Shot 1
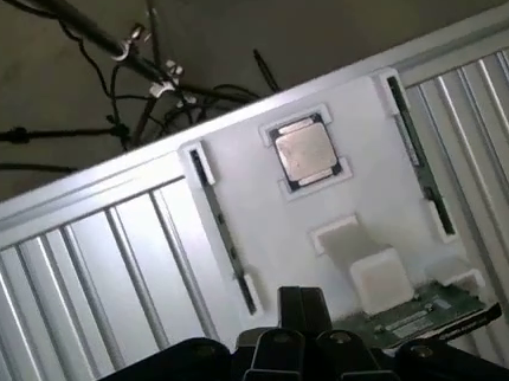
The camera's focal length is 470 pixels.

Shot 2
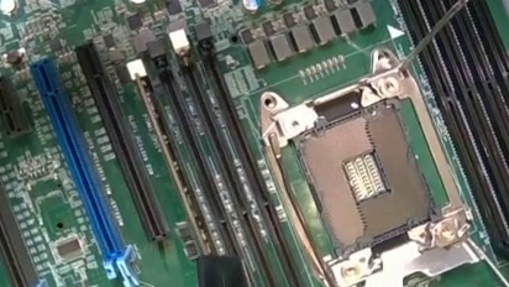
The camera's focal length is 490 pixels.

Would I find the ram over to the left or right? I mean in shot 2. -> Left
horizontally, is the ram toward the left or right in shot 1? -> Right
